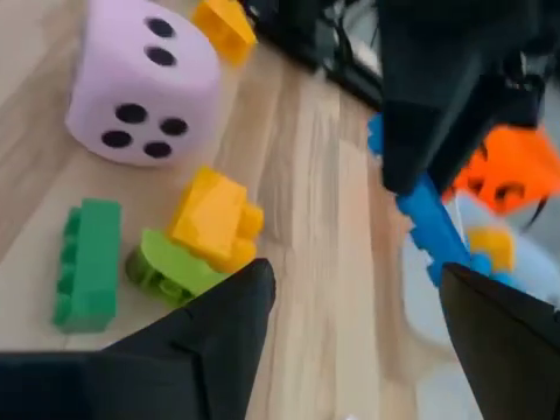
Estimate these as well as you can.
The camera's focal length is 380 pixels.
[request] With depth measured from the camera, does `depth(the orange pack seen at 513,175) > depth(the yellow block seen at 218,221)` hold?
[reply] yes
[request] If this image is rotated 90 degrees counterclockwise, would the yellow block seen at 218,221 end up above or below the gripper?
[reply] below
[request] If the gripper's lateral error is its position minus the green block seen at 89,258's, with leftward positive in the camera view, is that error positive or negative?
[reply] negative
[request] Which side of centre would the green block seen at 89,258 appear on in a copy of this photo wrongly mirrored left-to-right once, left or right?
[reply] right
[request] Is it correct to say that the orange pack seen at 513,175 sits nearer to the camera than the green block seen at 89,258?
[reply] no
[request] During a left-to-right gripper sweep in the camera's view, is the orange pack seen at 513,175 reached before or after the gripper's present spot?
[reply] after
